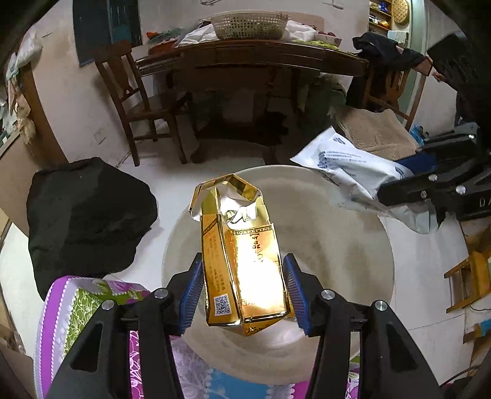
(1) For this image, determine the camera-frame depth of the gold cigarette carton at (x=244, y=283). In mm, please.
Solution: 103 millimeters
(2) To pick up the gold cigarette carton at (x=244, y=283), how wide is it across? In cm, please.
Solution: 4.7 centimeters
